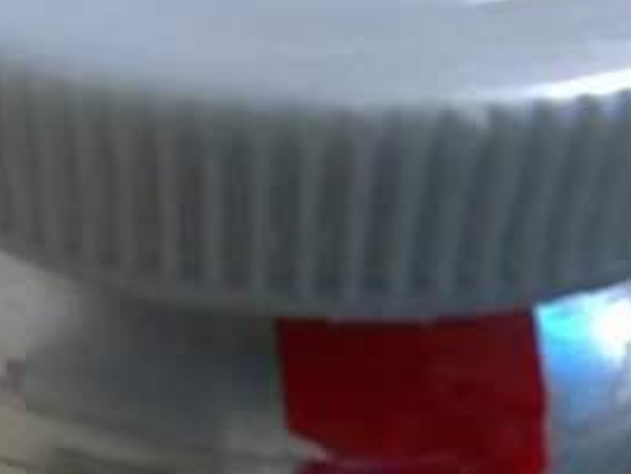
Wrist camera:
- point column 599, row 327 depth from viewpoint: 2.4 inches
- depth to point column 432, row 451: 2.3 inches
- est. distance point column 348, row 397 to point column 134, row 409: 0.5 inches
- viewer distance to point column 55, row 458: 2.3 inches
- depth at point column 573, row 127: 2.0 inches
